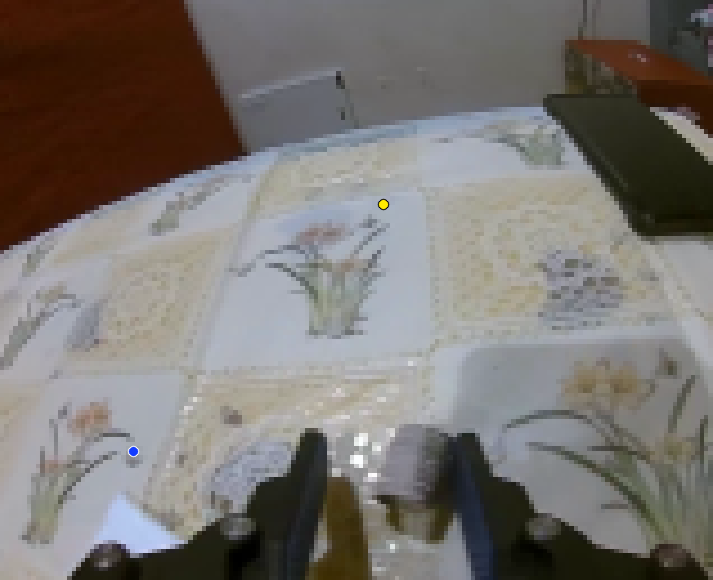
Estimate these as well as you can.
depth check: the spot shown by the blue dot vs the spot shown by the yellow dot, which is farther the spot shown by the yellow dot
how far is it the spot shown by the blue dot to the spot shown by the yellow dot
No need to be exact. 17 cm
